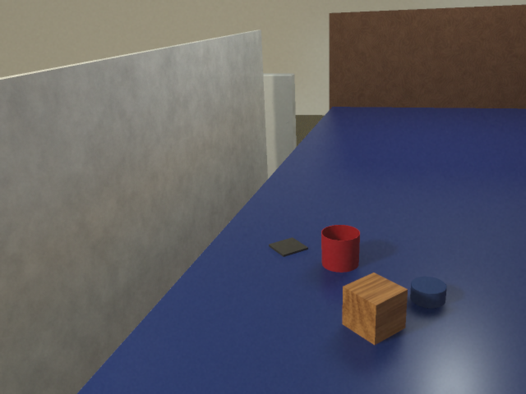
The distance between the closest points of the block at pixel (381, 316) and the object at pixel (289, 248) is 193 millimetres.
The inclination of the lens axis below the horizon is 20 degrees.
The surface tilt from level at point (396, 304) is 90 degrees.
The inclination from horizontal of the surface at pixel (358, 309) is 90 degrees.
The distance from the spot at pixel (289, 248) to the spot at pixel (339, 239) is 85 millimetres.
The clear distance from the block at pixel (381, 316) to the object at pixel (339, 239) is 102 millimetres.
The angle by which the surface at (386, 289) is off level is 0 degrees.
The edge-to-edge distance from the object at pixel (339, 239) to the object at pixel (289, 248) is 41 millimetres.
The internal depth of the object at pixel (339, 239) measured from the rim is 48 millimetres.
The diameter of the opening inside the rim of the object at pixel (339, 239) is 56 millimetres.
